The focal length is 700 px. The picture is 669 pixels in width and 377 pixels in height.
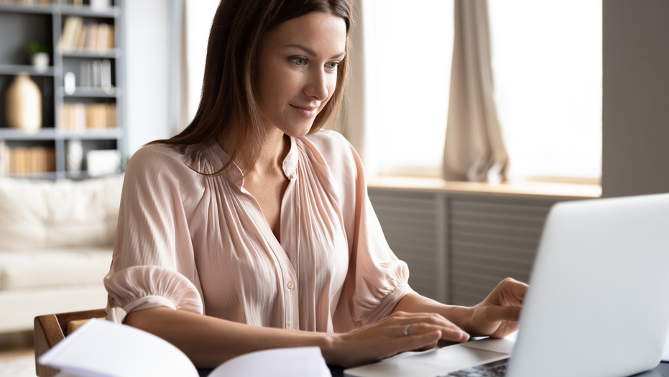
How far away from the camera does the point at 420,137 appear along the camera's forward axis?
4354 mm

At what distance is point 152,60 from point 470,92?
12.7 feet

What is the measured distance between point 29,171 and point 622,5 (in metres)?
5.07

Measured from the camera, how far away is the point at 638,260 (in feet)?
2.53

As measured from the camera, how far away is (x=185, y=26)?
20.8 feet

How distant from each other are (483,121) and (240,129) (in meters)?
2.57

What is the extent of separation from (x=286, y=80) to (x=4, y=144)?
5.54 metres

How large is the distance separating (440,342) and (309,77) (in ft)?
1.69

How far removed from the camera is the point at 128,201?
3.85ft

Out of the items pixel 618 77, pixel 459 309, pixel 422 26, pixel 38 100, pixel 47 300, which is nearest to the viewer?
pixel 459 309

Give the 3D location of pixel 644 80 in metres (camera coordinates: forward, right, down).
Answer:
(2.56, 1.13, -0.39)

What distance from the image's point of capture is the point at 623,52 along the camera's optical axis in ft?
8.63

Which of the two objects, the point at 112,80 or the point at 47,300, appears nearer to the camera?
the point at 47,300

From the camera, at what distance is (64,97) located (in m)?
6.31

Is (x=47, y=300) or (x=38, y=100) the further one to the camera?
(x=38, y=100)

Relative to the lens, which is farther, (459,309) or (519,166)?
(519,166)

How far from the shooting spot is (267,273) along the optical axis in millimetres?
1248

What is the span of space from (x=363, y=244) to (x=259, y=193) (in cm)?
23

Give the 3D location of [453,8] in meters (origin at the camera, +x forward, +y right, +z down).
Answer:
(3.71, 0.63, -0.95)

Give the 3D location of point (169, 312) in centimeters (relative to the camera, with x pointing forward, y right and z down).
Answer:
(103, -24, 18)

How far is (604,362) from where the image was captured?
0.80m

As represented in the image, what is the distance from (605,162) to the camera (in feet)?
8.94

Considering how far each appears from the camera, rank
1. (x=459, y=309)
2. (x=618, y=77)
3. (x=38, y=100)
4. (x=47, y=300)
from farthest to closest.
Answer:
(x=38, y=100) → (x=47, y=300) → (x=618, y=77) → (x=459, y=309)
